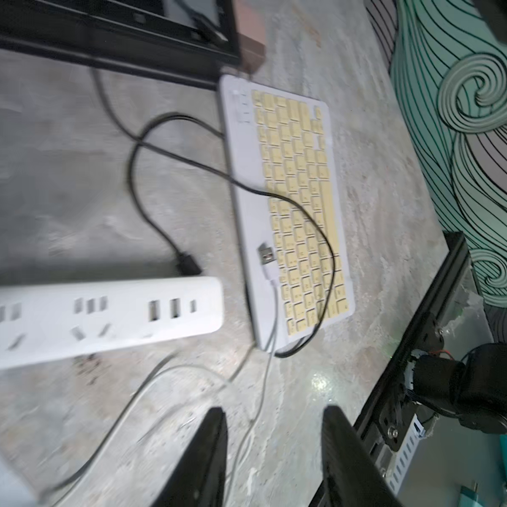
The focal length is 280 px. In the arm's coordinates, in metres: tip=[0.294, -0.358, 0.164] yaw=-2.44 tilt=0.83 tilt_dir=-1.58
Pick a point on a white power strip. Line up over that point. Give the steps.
White power strip: pixel (1, 328)
Where the gripper would land: (157, 348)
Error right in the image: about -0.087 m
Error up in the image: about 0.022 m
Image right, in the arm's axes = (cos(yaw), sin(yaw)) = (cos(-2.44), sin(-2.44)) = (-0.764, -0.645)
Image up, in the arm's axes = (-sin(yaw), cos(yaw)) = (0.645, -0.764)
Move = error right * image right + error up * image up = -0.087 * (-0.764, -0.645) + 0.022 * (0.645, -0.764) = (0.081, 0.039) m
New position = tip + move = (0.294, -0.358) + (0.081, 0.039) = (0.375, -0.319) m
Distance to move = sqrt(0.081^2 + 0.039^2) = 0.090 m
Lined up before the move (within 0.02 m)? 0.090 >= 0.02, so no
